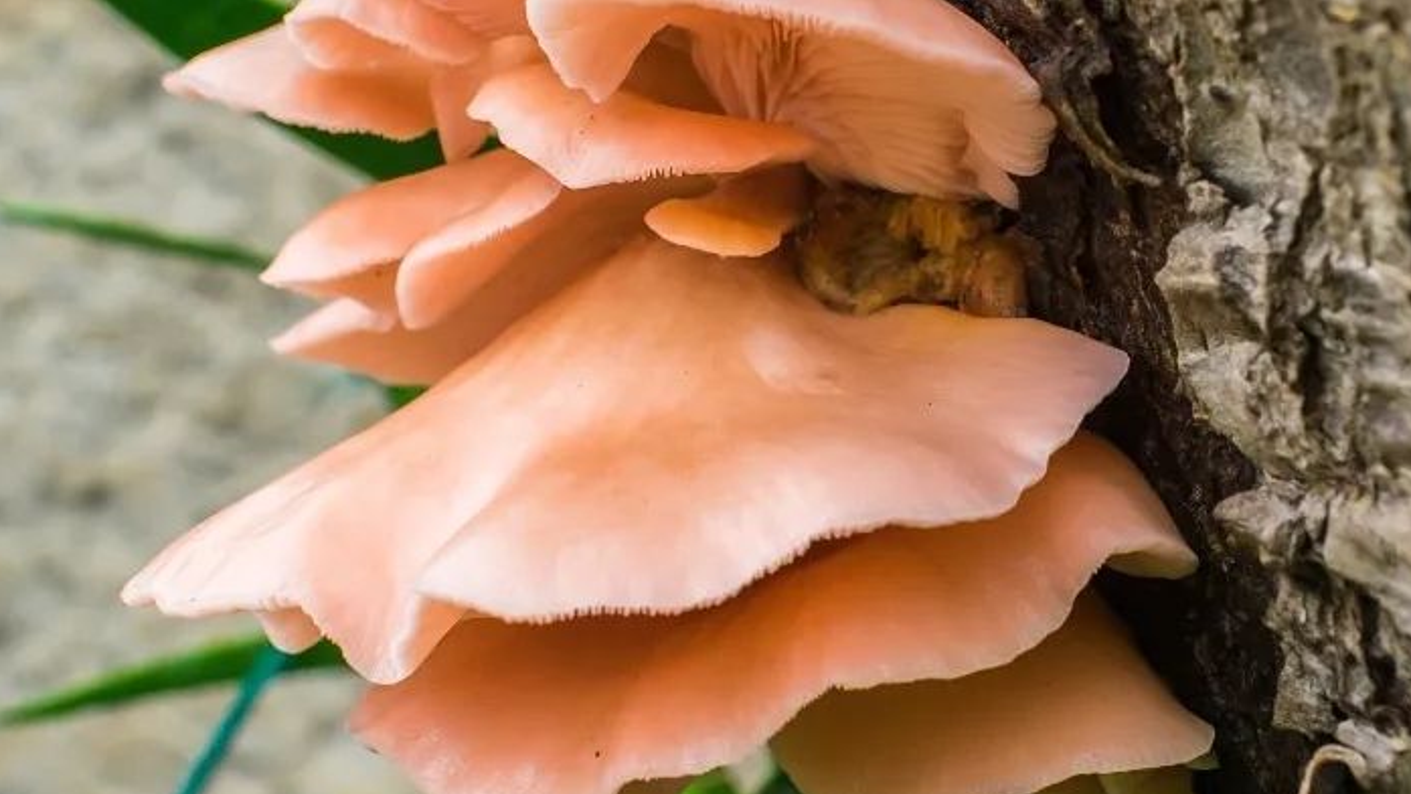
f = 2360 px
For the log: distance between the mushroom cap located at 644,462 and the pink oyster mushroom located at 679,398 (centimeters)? ~1.2 cm
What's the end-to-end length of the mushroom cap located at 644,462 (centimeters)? ~11.6 cm
